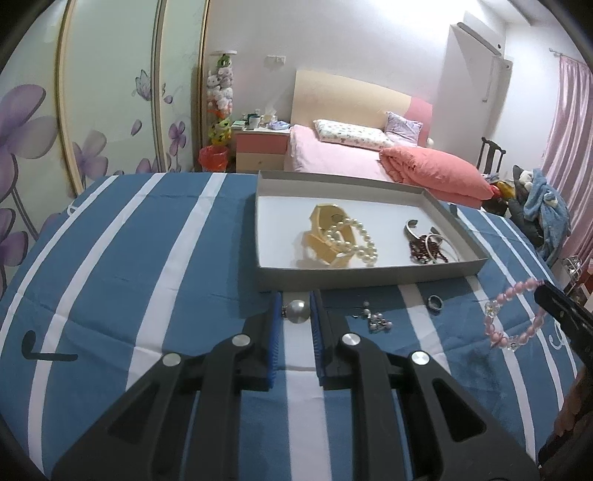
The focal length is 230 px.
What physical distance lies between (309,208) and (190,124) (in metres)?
1.876

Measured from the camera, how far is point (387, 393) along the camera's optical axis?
0.050 m

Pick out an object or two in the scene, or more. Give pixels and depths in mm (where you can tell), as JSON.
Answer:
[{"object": "striped blue table", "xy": [148, 296], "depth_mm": 184}, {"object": "pearl strand", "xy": [351, 241]}, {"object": "dark red bead string", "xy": [422, 252]}, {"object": "cream bangle", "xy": [330, 235]}, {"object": "silver ring", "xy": [435, 304]}]

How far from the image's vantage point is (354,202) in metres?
0.367

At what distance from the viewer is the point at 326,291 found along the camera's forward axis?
0.221 metres

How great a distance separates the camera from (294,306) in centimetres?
11.6

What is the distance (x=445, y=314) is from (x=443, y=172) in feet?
3.829

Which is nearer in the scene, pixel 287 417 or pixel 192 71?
pixel 287 417

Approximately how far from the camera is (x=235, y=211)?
0.309 meters

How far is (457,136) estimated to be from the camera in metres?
2.016

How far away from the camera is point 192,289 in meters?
0.202

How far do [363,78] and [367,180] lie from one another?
2013 mm

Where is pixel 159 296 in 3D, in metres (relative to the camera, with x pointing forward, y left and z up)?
(0.187, 0.133, -0.054)

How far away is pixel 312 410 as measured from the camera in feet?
0.435

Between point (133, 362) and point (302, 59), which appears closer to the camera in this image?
point (133, 362)

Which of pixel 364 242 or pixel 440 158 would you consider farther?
pixel 440 158

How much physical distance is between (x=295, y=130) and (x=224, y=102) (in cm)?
67.4

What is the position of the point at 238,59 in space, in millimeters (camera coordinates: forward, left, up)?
(1511, 520, 1635)
